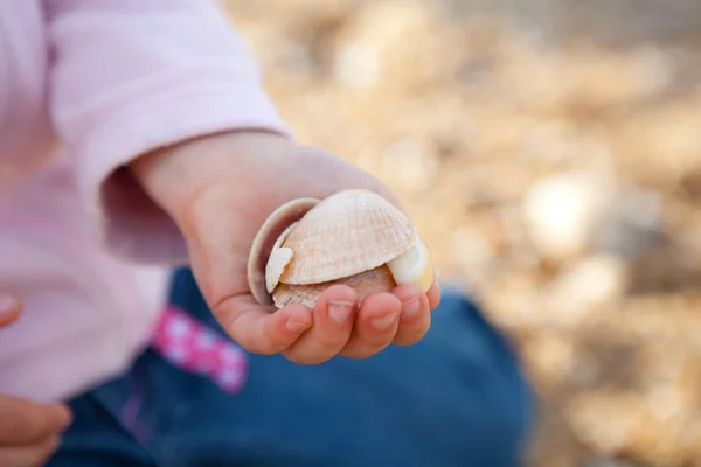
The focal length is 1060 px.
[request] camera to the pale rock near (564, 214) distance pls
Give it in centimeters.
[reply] 51 centimeters
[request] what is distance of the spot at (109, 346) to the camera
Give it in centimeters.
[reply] 30 centimeters
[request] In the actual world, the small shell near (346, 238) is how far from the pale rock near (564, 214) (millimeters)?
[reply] 280 millimeters
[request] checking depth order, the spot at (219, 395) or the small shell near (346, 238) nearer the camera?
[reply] The small shell near (346, 238)
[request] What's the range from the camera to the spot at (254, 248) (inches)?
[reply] 10 inches
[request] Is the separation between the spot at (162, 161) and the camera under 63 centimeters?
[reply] Yes
